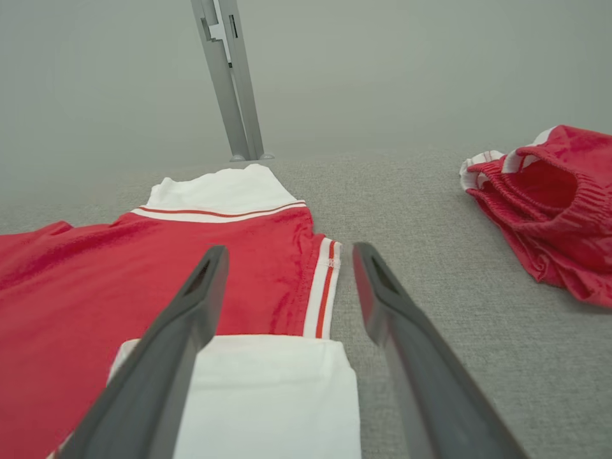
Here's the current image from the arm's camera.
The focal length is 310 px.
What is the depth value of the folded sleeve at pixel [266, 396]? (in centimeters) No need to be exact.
16cm
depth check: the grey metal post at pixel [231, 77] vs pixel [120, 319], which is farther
the grey metal post at pixel [231, 77]
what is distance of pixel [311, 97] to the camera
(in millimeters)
610mm
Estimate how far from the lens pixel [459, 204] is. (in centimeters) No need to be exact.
27cm
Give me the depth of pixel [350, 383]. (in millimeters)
159mm
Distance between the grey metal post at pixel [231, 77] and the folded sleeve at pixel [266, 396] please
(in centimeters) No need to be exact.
59cm
